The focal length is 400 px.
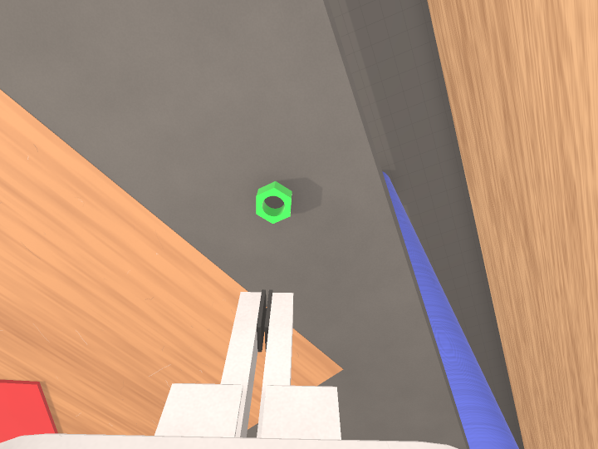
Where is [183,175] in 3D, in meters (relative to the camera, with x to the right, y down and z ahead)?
(-0.054, -0.023, 0.190)

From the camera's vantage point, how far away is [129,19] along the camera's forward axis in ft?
0.524

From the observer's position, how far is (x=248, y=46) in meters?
0.163

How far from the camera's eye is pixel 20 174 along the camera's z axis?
19.1 cm

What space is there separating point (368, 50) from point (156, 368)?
79.9 cm

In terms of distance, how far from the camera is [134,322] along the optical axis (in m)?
0.233

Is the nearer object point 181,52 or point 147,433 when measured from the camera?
point 181,52

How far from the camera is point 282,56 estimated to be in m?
0.165

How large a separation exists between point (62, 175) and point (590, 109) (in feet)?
1.509

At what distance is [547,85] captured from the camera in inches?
18.23

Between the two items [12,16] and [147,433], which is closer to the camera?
[12,16]

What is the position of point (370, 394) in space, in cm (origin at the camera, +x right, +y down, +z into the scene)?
(4.5, 10.8, 25.7)

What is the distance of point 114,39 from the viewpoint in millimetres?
163

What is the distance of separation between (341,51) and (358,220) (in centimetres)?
7.8

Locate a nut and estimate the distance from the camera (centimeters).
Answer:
[270,211], 19.3 centimeters

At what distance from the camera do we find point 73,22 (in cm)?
16.1

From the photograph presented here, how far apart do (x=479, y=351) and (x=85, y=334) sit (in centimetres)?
127.1

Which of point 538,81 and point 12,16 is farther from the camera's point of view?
point 538,81
